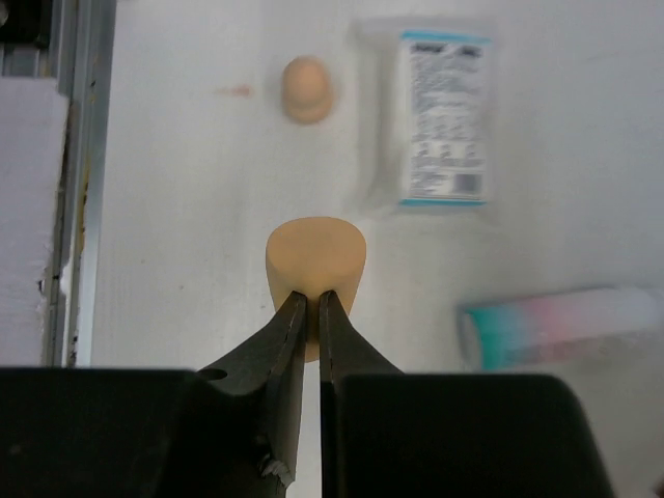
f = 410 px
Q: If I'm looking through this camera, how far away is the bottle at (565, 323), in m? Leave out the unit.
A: 0.267
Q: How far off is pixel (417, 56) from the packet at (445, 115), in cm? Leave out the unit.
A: 4.5
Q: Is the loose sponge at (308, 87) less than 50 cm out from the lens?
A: Yes.
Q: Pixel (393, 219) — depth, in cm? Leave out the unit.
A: 31.5
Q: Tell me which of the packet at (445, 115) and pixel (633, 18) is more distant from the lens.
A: pixel (633, 18)
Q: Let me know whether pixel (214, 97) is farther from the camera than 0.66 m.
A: No.
